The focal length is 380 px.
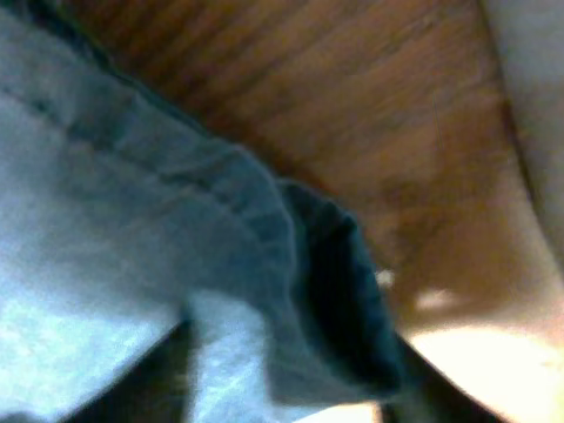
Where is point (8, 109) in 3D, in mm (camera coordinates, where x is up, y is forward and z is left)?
(20, 74, 54)

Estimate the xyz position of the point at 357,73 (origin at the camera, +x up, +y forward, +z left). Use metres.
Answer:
(0.024, 0.066, -0.013)

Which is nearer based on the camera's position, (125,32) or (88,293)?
(125,32)

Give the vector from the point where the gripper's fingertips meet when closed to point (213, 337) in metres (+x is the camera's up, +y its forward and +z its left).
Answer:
(0.003, 0.000, 0.016)

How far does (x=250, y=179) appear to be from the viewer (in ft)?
0.250

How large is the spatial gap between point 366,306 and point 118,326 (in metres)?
0.064

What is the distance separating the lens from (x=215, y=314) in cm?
9.1

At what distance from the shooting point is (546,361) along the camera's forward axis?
0.084 m

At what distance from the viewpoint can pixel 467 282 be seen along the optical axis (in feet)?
0.262

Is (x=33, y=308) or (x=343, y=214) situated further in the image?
(x=33, y=308)

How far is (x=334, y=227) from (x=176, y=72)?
4.4 centimetres

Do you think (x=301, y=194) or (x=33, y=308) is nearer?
(x=301, y=194)

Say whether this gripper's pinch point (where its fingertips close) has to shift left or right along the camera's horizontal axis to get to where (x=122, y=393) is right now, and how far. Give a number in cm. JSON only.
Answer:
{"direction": "left", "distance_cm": 2.5}

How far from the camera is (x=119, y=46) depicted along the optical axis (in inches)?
2.95

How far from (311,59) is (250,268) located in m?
0.045

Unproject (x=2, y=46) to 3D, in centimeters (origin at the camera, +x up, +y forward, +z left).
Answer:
(3.1, 7.0, 5.2)

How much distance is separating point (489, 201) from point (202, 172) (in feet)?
0.181

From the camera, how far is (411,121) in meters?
0.067

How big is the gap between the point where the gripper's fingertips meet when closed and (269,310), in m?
0.013

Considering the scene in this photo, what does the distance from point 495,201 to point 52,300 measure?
0.105 metres

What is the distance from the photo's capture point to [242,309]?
3.54 inches

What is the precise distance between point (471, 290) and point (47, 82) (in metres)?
0.095

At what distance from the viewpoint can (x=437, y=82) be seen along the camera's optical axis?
6.3 centimetres

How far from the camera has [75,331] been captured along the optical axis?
4.07 inches
